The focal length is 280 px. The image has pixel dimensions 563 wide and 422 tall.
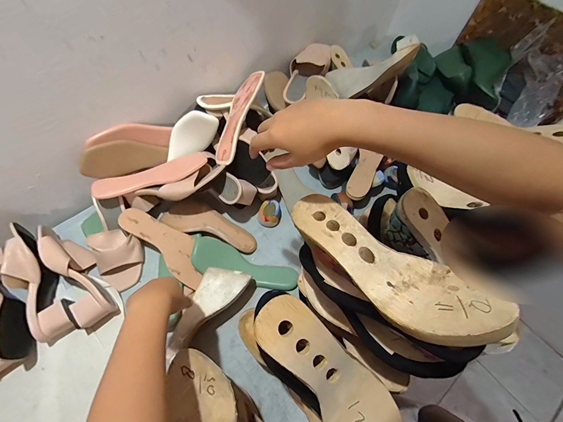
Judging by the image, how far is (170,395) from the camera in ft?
1.099

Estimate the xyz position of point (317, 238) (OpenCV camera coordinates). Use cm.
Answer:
(4.3, 3.3, 33.9)

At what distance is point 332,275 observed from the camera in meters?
0.398

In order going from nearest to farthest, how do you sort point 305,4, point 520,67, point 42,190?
point 42,190, point 305,4, point 520,67

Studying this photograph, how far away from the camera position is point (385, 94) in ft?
2.562

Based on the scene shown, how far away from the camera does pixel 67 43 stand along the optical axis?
16.97 inches

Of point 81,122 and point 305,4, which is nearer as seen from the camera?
point 81,122

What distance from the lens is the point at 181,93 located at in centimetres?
63.4

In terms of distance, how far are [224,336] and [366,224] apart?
351mm

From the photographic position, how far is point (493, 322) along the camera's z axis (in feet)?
0.802

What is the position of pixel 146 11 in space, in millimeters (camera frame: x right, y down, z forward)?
(-222, -329, 465)

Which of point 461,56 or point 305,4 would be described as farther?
point 461,56

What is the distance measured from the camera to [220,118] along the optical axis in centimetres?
67.3

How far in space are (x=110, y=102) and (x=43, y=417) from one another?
57.5cm

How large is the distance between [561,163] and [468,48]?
30.41 inches

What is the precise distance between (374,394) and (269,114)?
612 mm

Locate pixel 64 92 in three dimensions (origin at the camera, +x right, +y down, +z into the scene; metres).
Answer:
(-0.372, -0.202, 0.482)

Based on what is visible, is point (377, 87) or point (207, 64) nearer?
point (207, 64)

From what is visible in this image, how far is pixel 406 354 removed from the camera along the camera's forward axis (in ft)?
1.175

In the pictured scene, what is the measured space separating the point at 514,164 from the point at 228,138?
19.86 inches

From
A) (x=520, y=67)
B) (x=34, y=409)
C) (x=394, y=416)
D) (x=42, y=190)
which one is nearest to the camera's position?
(x=394, y=416)

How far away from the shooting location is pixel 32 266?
0.538 metres

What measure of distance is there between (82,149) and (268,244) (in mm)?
429
